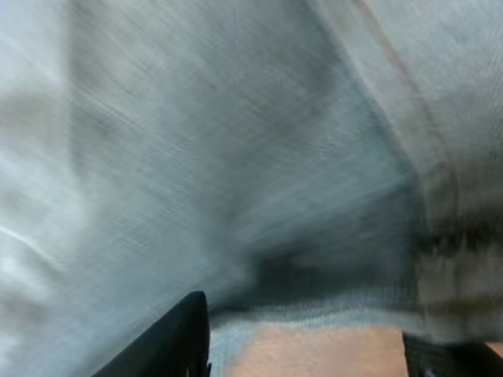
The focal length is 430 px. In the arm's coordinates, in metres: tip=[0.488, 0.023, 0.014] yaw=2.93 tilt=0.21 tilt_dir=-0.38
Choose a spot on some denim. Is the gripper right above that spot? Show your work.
Denim: pixel (303, 116)
Going straight down, the gripper lands at: (334, 252)
Offset right in the picture: about -0.008 m
Offset up in the picture: about 0.038 m
Picture right, in the arm's axes = (cos(yaw), sin(yaw)) = (cos(2.93), sin(2.93)) = (-0.978, 0.210)
Picture up, in the arm's axes = (-sin(yaw), cos(yaw)) = (-0.210, -0.978)
Move = offset right * picture right + offset up * picture up = -0.008 * (-0.978, 0.210) + 0.038 * (-0.210, -0.978) = (0.000, -0.039) m
Target = tip + move = (0.488, 0.023) + (0.000, -0.039) = (0.488, -0.016) m
Length of the move = sqrt(0.000^2 + (-0.039)^2) = 0.039 m
Lined up (within 0.02 m)? 0.039 >= 0.02, so no
